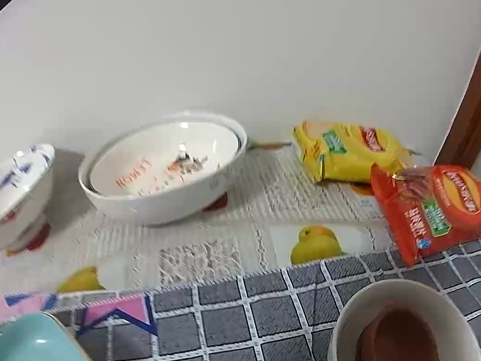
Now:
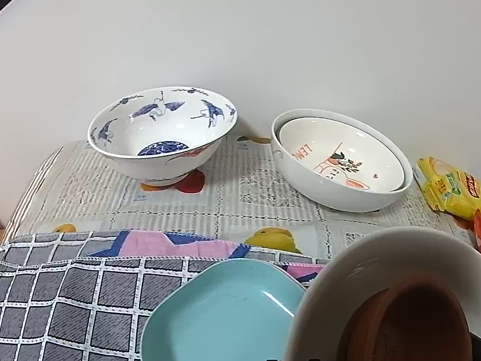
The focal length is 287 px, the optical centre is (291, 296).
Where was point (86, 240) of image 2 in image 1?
out of view
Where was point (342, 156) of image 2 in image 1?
[186, 157]
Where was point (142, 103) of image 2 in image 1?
[2, 175]
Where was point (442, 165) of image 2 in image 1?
[319, 125]
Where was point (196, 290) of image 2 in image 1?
[2, 350]
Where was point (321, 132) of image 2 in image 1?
[160, 140]
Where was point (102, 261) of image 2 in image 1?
out of view
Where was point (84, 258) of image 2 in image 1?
out of view
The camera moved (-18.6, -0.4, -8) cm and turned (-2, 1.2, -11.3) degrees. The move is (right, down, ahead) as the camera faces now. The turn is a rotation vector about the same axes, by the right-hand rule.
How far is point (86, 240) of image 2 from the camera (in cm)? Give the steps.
Same point in image 1: out of view, so can't triangulate
Depth ≈ 24.5 cm
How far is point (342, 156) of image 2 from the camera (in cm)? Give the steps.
Same point in image 1: (186, 157)
Lens distortion: too large to triangulate
Depth ≈ 40.4 cm
